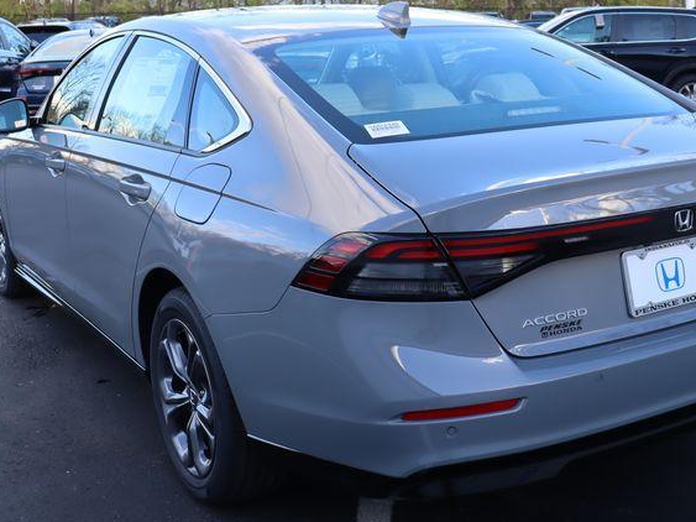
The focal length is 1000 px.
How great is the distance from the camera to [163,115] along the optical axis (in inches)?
140

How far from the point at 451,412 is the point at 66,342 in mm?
3049

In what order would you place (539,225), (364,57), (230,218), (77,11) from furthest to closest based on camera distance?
1. (77,11)
2. (364,57)
3. (230,218)
4. (539,225)

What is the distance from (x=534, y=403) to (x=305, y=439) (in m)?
0.63

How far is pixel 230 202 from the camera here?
291cm

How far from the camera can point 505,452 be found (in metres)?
2.47

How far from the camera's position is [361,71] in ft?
10.8

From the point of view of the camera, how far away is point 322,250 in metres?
2.53

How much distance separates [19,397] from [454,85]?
2.30 m

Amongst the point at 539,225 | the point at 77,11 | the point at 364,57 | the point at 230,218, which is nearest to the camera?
the point at 539,225

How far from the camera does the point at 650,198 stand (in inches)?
101

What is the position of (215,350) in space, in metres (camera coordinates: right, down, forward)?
(-0.39, 0.26, 2.96)

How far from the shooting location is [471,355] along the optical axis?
2.44 m

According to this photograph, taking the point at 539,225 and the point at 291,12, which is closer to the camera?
the point at 539,225

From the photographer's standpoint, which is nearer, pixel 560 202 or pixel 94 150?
pixel 560 202

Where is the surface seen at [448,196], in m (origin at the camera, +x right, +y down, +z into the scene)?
(0.25, -0.16, 2.46)

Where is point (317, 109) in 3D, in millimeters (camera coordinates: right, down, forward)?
(-90, -446, 2930)

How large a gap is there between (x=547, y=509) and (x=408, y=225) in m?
1.26

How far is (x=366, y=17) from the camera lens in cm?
385

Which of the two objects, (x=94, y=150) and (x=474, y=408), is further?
(x=94, y=150)

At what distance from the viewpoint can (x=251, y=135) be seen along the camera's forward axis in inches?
117

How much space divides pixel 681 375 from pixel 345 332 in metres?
0.92

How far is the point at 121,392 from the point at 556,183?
8.08 ft
